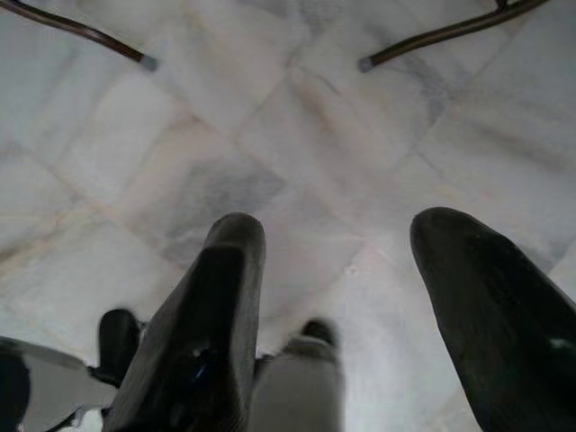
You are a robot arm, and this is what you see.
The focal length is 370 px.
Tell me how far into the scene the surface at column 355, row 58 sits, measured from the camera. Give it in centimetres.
69.9cm from the camera.
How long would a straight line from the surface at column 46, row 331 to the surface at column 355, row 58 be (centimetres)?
Around 75.5cm, point to point.
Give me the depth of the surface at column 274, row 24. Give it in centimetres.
It's 71.9cm away.
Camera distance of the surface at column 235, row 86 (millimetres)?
Around 698mm.
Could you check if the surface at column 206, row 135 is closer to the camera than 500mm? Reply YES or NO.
NO
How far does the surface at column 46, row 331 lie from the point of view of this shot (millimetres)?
Estimated at 646mm.
